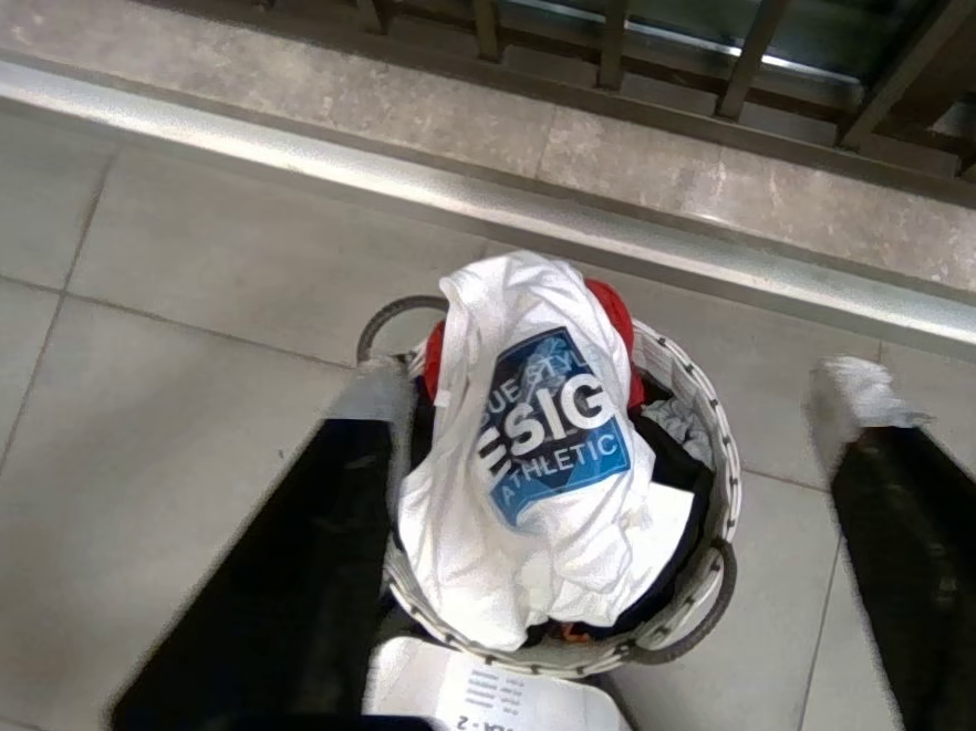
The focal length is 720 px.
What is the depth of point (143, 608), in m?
1.029
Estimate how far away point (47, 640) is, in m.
1.031
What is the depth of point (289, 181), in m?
1.063
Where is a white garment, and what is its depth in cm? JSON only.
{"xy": [529, 523], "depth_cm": 61.8}
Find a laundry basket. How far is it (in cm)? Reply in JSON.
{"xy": [671, 628], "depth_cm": 65.6}
